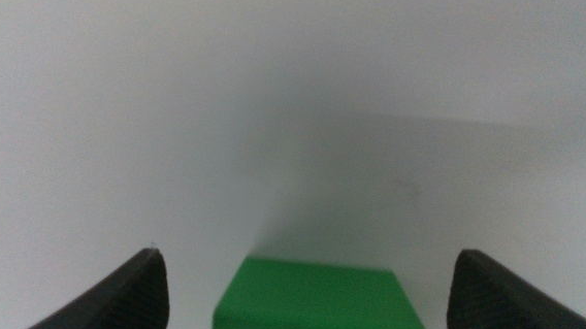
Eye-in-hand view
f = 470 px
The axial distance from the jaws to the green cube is 6 millimeters.
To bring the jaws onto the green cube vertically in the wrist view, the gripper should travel 10 millimeters down.
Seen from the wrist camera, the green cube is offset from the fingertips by 3 millimeters to the left.
